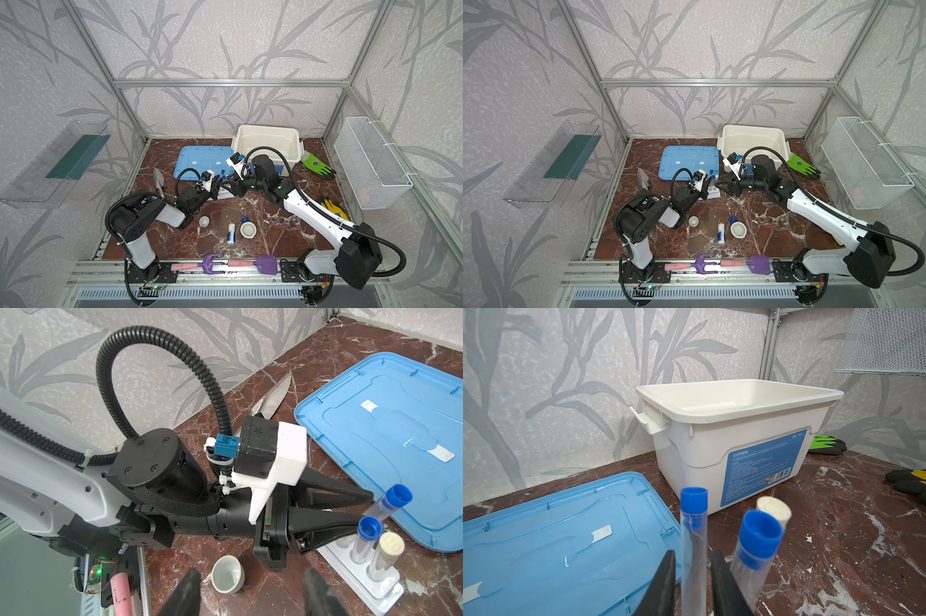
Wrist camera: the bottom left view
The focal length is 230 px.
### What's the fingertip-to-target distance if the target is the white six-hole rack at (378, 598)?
Around 8.6in

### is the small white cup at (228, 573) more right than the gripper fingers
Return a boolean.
False

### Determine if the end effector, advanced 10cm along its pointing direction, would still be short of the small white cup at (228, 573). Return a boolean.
True

